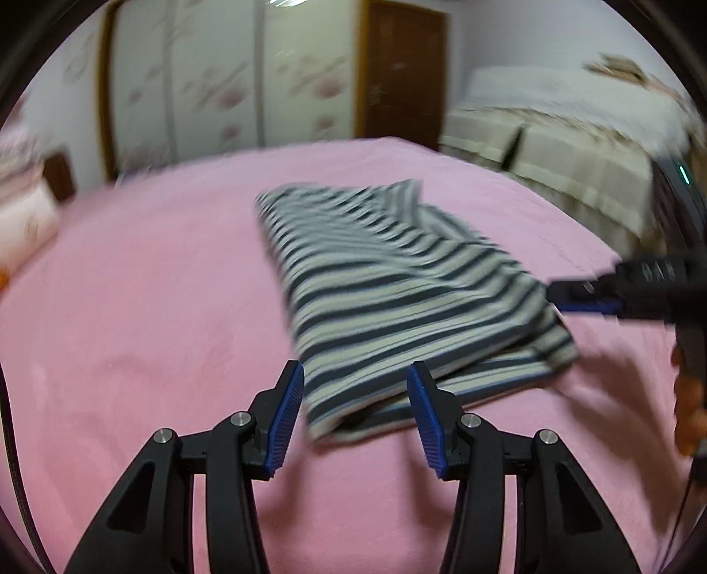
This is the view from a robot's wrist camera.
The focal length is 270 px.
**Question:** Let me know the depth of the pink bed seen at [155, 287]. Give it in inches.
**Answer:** around 10.3in

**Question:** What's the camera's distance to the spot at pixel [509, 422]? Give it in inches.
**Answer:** around 5.9in

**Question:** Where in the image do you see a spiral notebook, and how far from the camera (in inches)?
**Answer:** This photo doesn't show any spiral notebook.

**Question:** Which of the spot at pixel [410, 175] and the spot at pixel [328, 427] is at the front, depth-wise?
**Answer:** the spot at pixel [328, 427]

